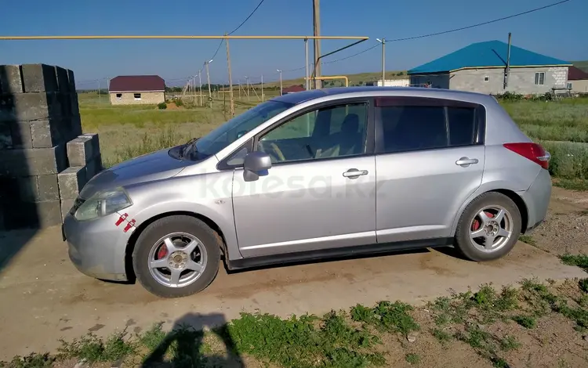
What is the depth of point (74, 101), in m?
7.215
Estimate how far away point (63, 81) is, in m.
6.711
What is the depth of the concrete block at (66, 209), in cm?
614.8
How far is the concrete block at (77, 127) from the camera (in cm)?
728.3
